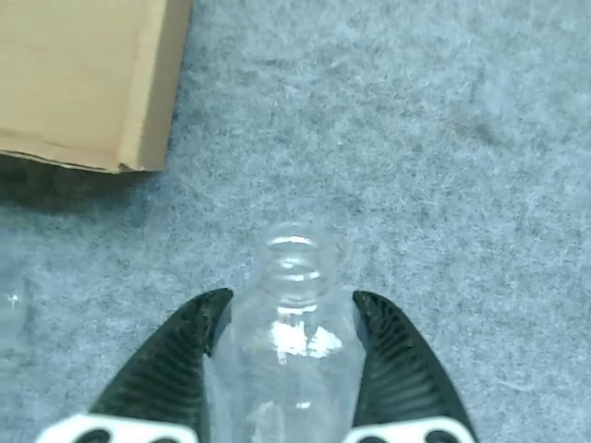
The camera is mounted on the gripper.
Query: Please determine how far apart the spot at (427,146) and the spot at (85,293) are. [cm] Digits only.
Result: 15.2
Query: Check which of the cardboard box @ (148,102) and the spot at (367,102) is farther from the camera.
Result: spot at (367,102)
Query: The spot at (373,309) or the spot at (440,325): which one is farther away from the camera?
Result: spot at (440,325)
